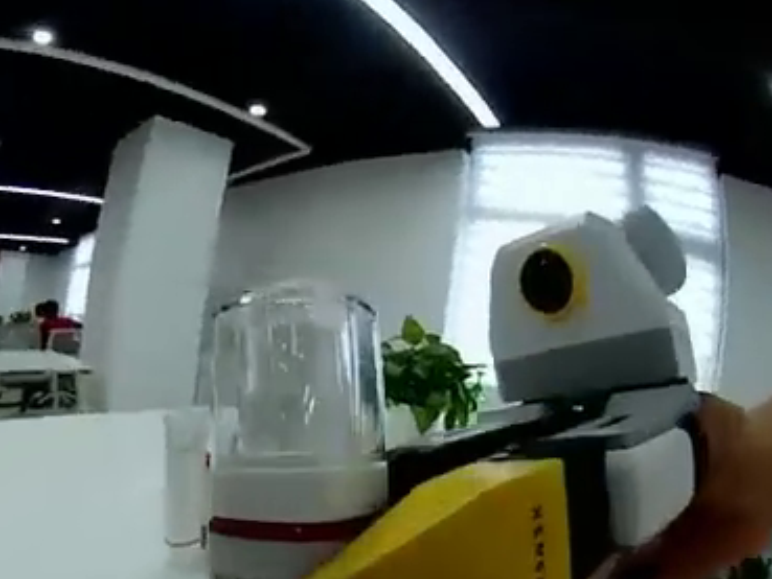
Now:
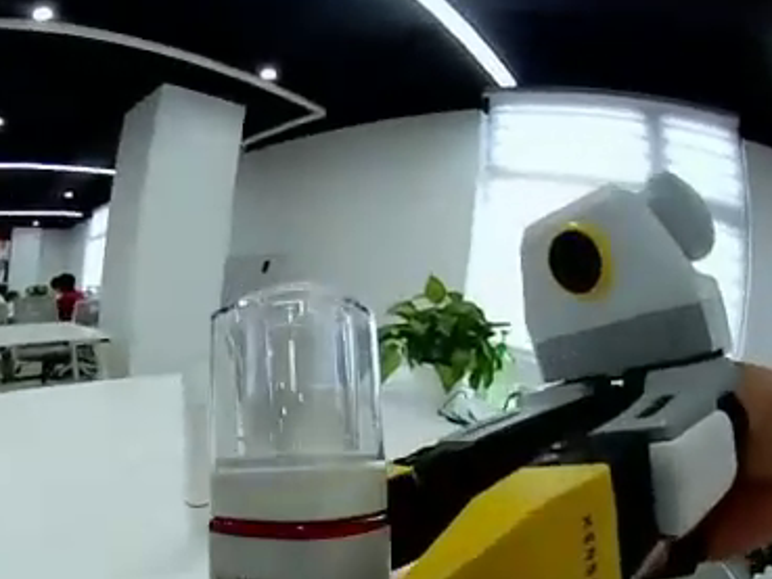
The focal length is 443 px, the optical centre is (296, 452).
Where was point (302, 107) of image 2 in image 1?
[288, 144]
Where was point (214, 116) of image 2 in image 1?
[202, 149]
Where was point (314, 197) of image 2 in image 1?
[297, 235]
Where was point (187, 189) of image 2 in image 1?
[172, 222]
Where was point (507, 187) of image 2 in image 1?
[487, 227]
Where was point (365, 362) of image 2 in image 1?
moved
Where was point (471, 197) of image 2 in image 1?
[451, 238]
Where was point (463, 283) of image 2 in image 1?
[441, 325]
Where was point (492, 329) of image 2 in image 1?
[469, 370]
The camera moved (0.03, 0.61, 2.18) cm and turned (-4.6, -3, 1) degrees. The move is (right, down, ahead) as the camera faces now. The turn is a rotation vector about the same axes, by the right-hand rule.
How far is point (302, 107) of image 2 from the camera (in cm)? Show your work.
Same point in image 1: (288, 144)
Lens distortion: too large to triangulate
Depth by eye ≈ 270.6 cm
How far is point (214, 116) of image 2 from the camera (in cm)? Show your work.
Same point in image 1: (202, 149)
Lens distortion: too large to triangulate
Depth by eye ≈ 240.7 cm
